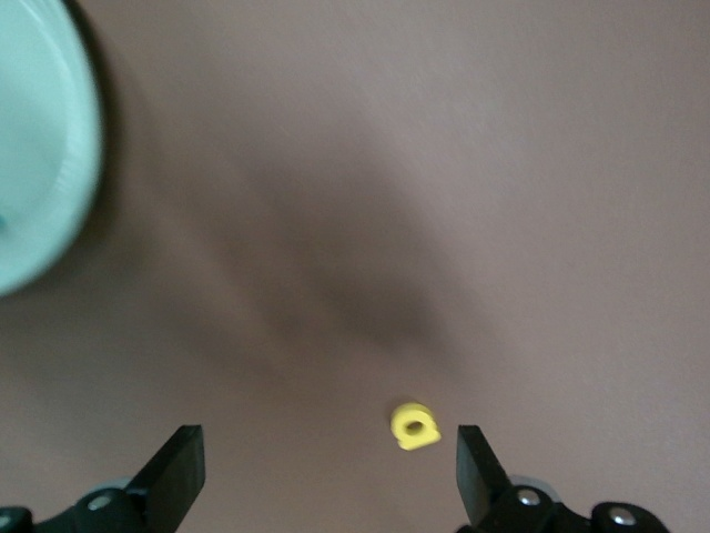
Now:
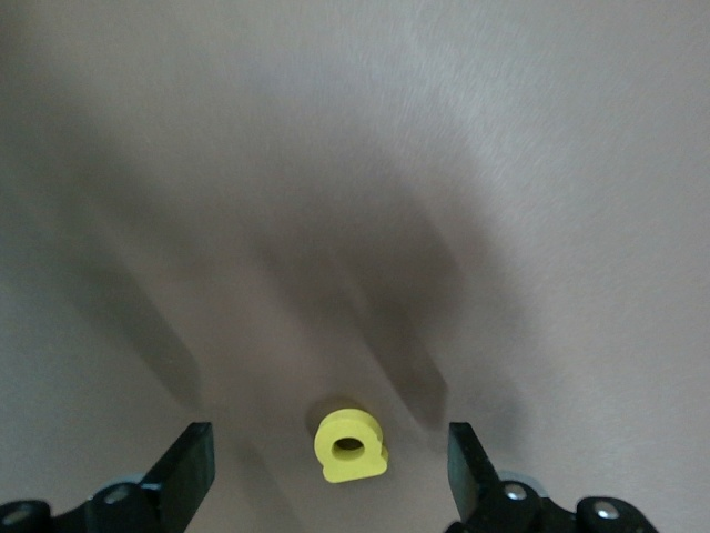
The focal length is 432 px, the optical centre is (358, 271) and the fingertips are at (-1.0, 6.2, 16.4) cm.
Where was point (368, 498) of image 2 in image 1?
[430, 456]
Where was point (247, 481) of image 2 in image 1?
[348, 454]
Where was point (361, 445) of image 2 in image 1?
[422, 425]
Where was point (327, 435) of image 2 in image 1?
[399, 421]
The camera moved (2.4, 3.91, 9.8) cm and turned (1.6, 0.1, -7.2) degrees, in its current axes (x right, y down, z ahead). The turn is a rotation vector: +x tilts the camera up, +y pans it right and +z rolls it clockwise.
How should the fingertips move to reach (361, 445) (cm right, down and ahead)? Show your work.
Match in image 1: (422, 425)
Lens distortion: small
Without the rotation = (422, 425) rotated by (-1.6, -0.1, 7.2) degrees = (401, 446)
Shift in x = 401 - 361 = 40 px
Pixels from centre = 401 - 358 = 43 px
Depth = (focal length * move right - pixels from centre * move ahead) / shift = (432 * 2.4 - 43 * 9.8) / 40 = (1036.8 - 421.4) / 40 = 615.4 / 40 = 15.4 cm
Right of the camera = (x - centre x) * depth / focal length = (361 - 358) * 15.4 / 432 = 0.1 cm
Down from the camera = (y - centre y) * depth / focal length = (445 - 271) * 15.4 / 432 = 6.2 cm
From the fingertips = (right, down, depth) - fingertips = (0.1, 6.2, 15.4) - (-1.0, 6.2, 16.4) = (1.1, 0.0, -1.0) cm
Between the fingers? yes
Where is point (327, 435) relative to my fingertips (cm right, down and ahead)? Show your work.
Match in image 1: (399, 421)
Lens distortion: small
Without the rotation = (399, 421) rotated by (-1.6, -0.1, 7.2) degrees = (379, 439)
Shift in x = 379 - 327 = 52 px
Pixels from centre = 379 - 358 = 21 px
Depth = (focal length * move right - pixels from centre * move ahead) / shift = (432 * 2.4 - 21 * 9.8) / 52 = (1036.8 - 205.8) / 52 = 831 / 52 = 16.0 cm
Right of the camera = (x - centre x) * depth / focal length = (327 - 358) * 16.0 / 432 = -1.1 cm
Down from the camera = (y - centre y) * depth / focal length = (435 - 271) * 16.0 / 432 = 6.1 cm
From the fingertips = (right, down, depth) - fingertips = (-1.1, 6.1, 16.0) - (-1.0, 6.2, 16.4) = (-0.1, -0.1, -0.4) cm
Between the fingers? yes
